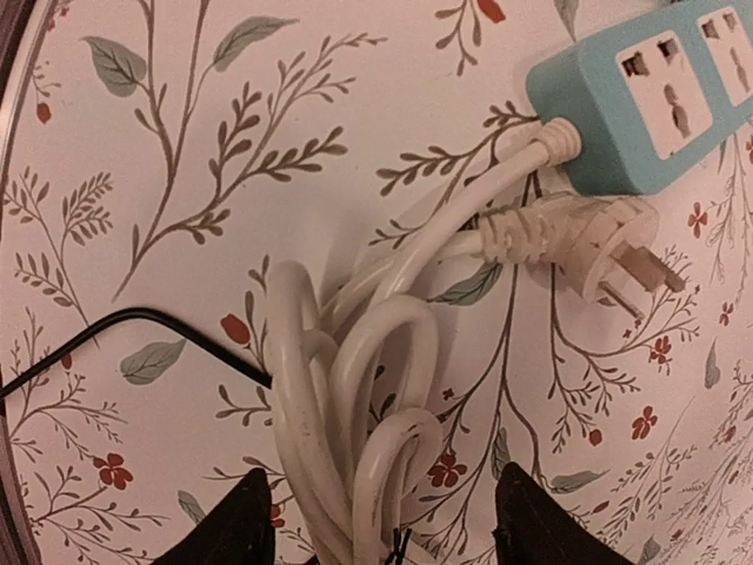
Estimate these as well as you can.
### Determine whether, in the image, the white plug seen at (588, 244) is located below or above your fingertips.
The white plug seen at (588, 244) appears above the fingertips in the image.

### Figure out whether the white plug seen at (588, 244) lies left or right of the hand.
Looks like right.

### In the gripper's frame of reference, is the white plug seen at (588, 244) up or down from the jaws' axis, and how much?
The gripper's vertical error to the white plug seen at (588, 244), expressed in its own frame, is 5 cm up.

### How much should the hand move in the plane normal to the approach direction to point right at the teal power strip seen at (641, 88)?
It's 7 cm right and 10 cm up in the gripper's frame.

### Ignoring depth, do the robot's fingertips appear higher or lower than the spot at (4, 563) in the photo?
In the photo, the robot's fingertips appear higher than the spot at (4, 563).

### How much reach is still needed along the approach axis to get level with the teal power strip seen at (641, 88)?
Something like 4 cm.

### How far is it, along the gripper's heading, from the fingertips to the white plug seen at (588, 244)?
3 cm forward.

